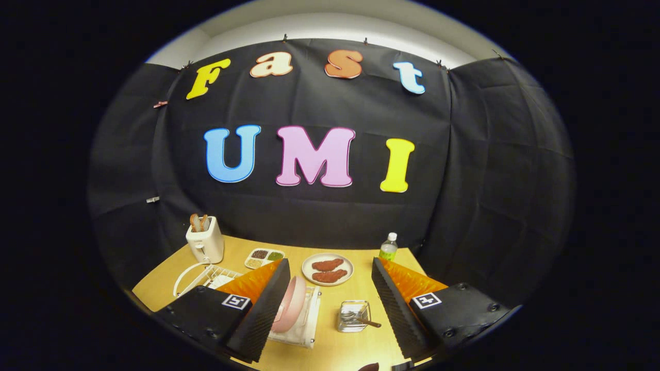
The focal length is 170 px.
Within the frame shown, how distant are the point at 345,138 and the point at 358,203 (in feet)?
1.166

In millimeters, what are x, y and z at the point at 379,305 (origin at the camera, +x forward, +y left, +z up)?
(406, -143, -414)

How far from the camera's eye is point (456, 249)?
2.369 feet

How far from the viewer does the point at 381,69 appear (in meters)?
0.621

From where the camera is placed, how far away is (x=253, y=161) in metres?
0.693

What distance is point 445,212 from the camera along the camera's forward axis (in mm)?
835

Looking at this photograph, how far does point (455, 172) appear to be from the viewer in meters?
0.787

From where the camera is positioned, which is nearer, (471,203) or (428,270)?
(471,203)

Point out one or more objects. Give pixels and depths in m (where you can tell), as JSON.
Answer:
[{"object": "white dish rack", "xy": [303, 330]}, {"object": "white wire handle", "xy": [188, 275]}, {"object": "white toaster", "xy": [205, 241], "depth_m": 0.458}, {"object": "small bottle", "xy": [389, 247], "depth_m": 0.534}, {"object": "small wire basket", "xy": [354, 316]}, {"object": "pink plate", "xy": [290, 304]}]

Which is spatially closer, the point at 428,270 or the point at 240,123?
the point at 240,123

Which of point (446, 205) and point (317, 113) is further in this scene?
point (446, 205)

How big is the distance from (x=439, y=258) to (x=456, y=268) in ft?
0.499

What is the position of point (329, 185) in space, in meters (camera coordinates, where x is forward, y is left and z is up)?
(0.774, 0.021, 0.034)

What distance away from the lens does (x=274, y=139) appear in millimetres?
679

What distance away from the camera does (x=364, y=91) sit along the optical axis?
658 millimetres

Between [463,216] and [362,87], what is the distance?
0.927 metres

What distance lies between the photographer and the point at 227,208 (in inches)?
29.13

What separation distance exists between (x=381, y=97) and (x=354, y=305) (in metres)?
0.954
